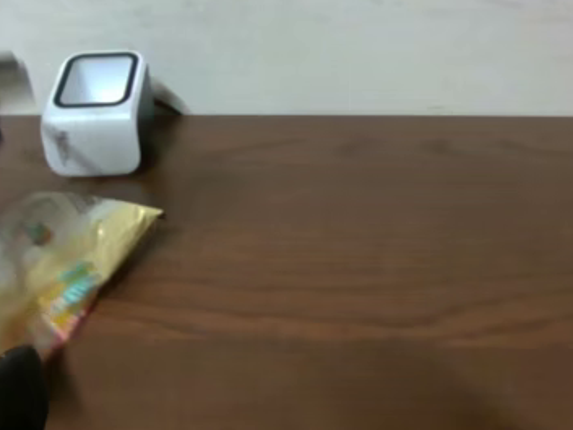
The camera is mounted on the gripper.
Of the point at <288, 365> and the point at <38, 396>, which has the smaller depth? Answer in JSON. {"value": "point at <38, 396>"}
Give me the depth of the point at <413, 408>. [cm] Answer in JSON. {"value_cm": 27.4}
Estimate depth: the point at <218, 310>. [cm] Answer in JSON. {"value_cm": 34.3}
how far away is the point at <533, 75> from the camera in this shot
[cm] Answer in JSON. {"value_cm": 53.9}
